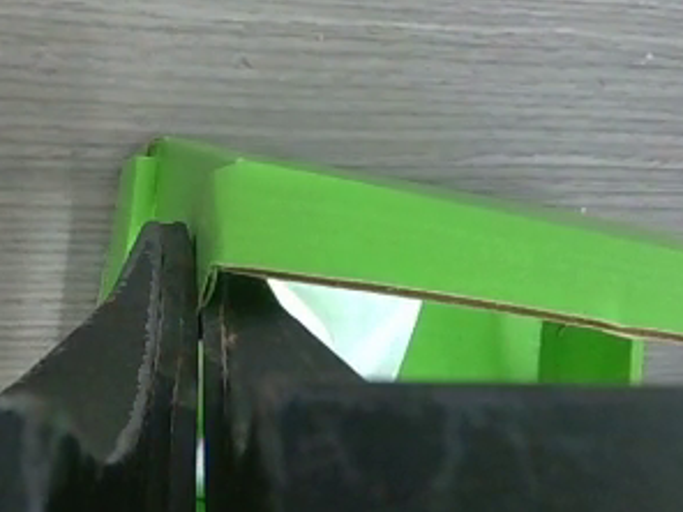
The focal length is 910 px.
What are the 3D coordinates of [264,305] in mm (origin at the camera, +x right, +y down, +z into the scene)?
(-10, 6, 111)

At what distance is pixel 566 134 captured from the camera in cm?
25.7

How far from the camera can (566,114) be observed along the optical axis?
25.7 centimetres

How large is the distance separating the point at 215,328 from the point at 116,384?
0.019 m

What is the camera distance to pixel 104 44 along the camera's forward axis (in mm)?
211

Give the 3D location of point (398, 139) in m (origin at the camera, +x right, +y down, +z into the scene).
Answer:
(0.014, -0.031, 0.239)

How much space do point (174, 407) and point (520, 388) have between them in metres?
0.054

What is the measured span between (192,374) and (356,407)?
0.194ft

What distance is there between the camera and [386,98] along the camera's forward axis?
0.779 ft

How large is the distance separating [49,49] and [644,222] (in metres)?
0.169

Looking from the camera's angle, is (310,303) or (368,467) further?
(310,303)

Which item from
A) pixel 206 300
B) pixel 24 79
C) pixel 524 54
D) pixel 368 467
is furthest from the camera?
pixel 524 54

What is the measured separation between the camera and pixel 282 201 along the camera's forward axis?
0.123 meters

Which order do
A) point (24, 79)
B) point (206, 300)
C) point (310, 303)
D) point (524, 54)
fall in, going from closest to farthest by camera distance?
point (206, 300) < point (24, 79) < point (310, 303) < point (524, 54)

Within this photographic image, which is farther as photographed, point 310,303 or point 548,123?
point 548,123

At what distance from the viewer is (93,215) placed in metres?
0.212

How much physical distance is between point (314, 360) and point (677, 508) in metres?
0.061

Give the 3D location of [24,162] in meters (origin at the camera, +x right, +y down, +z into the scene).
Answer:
(-0.074, -0.022, 0.205)

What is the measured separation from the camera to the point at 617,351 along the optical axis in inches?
9.69

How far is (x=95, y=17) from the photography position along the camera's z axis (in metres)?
0.209

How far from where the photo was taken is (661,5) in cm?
26.7

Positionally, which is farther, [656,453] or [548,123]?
[548,123]

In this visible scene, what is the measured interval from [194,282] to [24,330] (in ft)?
0.341
